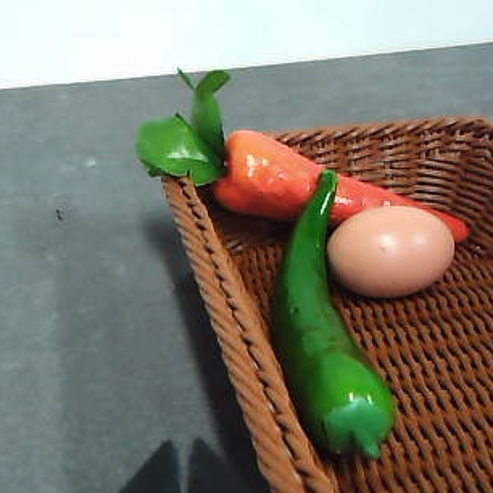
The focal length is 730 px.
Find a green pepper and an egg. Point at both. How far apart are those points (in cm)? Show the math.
Green pepper: at (342, 400), depth ≈ 25.4 cm
Egg: at (392, 250), depth ≈ 33.8 cm
Gap in the image plane ≈ 6.9 cm
Depth gap = 33.8 − 25.4 = 8.4 cm
Straight-line distance = √(gap in the image plane² + depth gap²) = √(6.9² + 8.4²) = 10.9 cm
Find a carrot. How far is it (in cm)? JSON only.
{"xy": [271, 179], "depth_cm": 36.8}
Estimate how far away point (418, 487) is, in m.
0.265
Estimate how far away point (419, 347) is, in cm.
33.2
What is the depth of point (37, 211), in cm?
49.1
